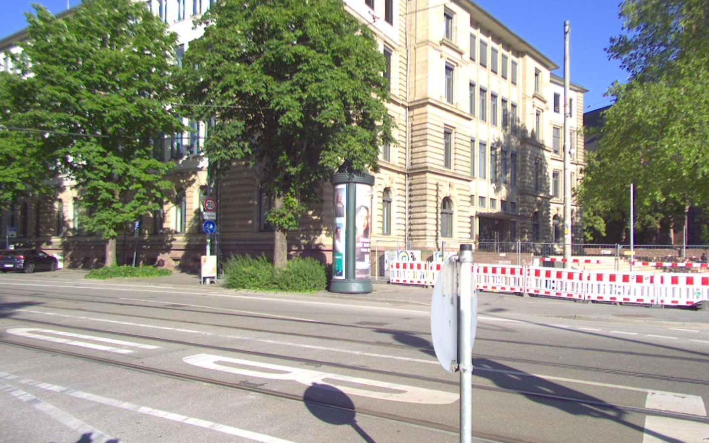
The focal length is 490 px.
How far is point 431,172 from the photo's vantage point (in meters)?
32.4

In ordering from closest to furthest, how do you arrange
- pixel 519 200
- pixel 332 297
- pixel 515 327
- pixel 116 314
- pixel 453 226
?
pixel 515 327
pixel 116 314
pixel 332 297
pixel 453 226
pixel 519 200

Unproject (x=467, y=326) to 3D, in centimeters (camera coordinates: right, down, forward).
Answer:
(239, 215, 1022)

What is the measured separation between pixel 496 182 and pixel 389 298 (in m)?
26.7

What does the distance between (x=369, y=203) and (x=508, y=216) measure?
2246 cm

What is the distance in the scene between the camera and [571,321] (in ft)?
37.9

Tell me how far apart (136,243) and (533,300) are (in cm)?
2267

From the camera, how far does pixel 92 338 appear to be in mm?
8480

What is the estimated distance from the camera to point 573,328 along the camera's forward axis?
1017 cm

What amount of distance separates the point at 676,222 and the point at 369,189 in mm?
61895

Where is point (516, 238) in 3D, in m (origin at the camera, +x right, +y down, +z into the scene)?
(14.37, 1.41, 42.93)

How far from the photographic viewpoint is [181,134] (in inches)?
1152

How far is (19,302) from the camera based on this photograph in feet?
48.9

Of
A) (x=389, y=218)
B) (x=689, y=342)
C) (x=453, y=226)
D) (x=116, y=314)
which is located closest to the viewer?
(x=689, y=342)

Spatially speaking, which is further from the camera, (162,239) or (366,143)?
(162,239)

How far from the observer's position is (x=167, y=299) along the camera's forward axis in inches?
637

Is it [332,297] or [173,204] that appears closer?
[332,297]

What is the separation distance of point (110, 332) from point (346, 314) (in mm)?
5283

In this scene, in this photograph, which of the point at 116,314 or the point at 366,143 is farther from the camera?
the point at 366,143

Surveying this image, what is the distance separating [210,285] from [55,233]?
25.4m

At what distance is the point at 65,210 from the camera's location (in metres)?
39.8

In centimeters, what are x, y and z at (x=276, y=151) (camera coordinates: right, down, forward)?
(-298, -263, 1930)

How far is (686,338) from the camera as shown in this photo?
28.6ft
